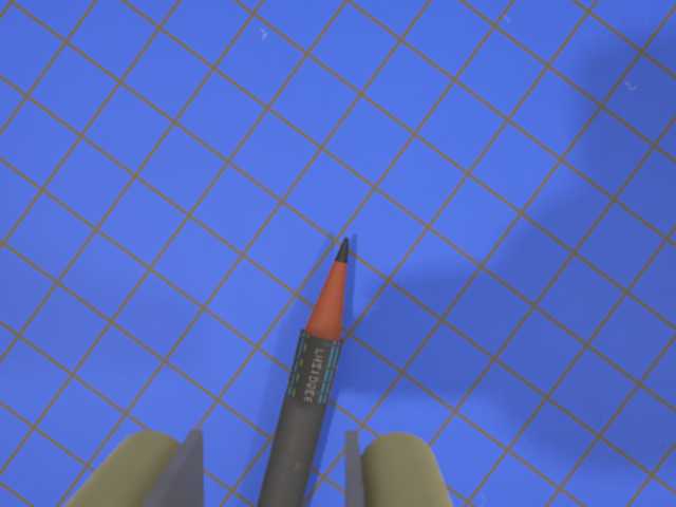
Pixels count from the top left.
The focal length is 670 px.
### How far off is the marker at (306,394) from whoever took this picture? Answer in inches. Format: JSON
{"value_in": 6.4}

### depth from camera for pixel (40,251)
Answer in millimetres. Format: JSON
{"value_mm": 173}

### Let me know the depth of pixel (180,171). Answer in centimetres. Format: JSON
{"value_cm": 17.3}

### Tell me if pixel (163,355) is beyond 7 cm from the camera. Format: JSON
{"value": true}

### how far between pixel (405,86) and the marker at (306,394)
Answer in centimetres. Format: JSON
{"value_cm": 8.2}

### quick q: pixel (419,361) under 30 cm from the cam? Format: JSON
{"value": true}

